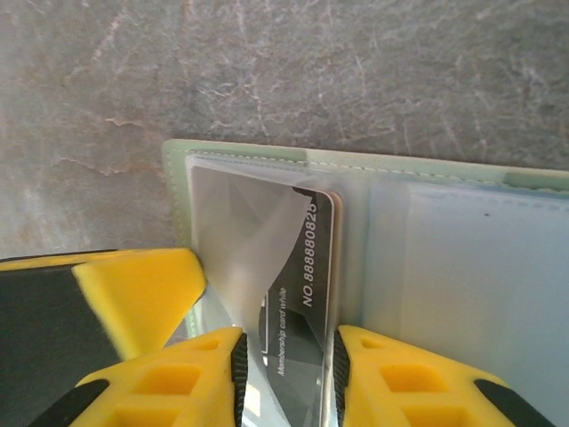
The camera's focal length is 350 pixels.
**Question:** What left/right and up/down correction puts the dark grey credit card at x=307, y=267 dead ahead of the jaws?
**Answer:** right by 0.5 centimeters and up by 1.7 centimeters

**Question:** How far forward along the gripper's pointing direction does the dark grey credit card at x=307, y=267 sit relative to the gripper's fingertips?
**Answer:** approximately 1.0 centimeters

